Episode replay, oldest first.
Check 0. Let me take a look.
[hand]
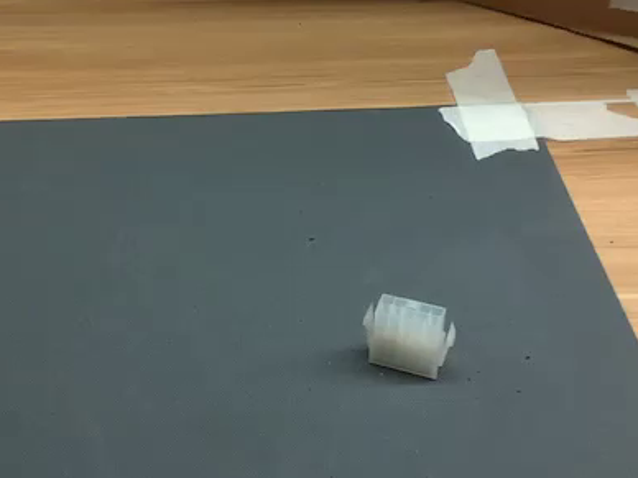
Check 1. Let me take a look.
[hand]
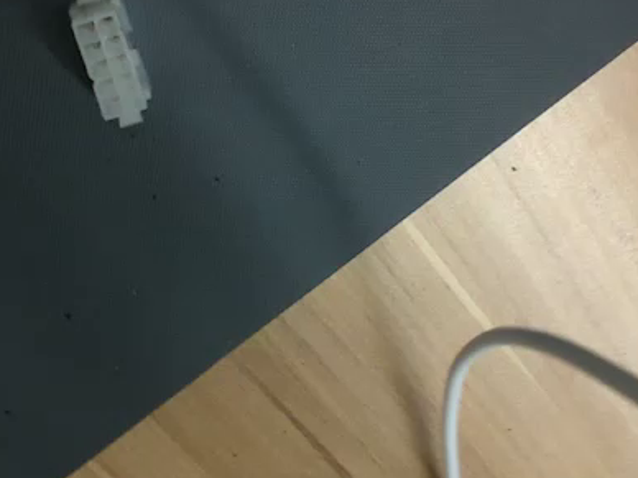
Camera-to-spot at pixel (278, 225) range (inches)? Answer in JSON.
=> {"estimate_in": 10.3}
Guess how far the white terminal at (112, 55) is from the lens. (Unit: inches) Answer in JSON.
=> {"estimate_in": 8.4}
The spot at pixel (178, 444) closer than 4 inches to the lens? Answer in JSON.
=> {"estimate": false}
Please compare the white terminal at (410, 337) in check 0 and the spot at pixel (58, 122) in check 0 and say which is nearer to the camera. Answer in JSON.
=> {"estimate": "white terminal at (410, 337) in check 0"}
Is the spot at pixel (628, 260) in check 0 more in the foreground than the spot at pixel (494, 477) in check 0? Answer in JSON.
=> {"estimate": false}
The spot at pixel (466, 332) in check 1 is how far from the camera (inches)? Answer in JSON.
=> {"estimate_in": 11.2}
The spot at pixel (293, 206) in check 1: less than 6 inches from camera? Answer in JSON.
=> {"estimate": false}
